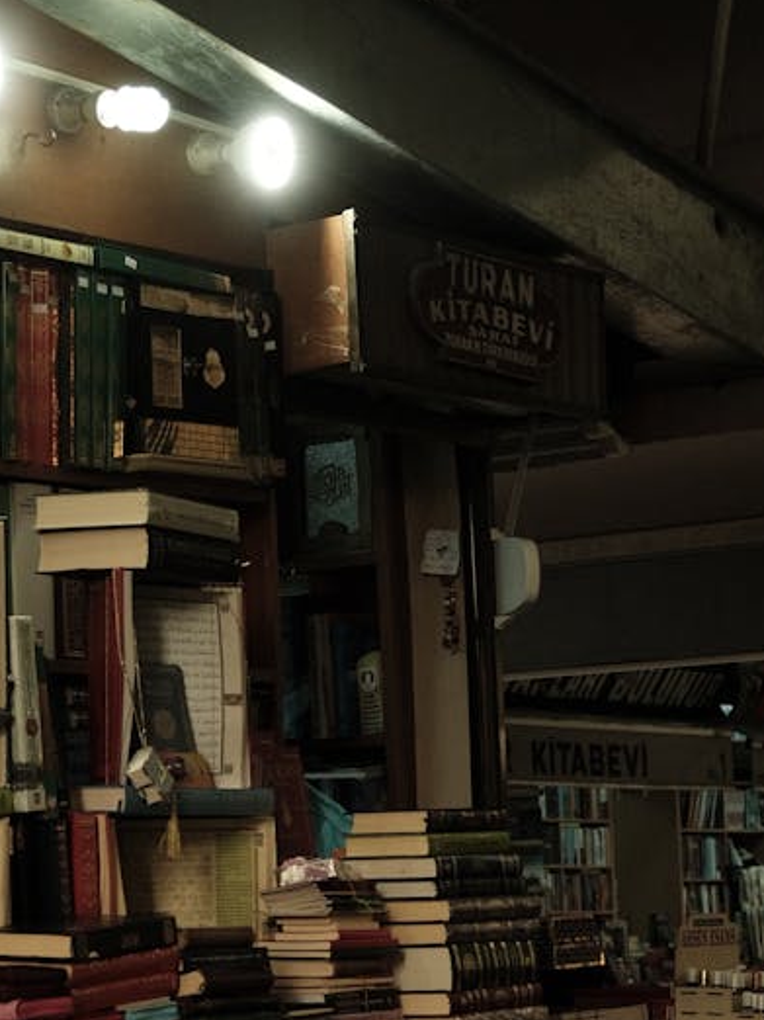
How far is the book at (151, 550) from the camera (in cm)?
451.2
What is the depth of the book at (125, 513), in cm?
446.9
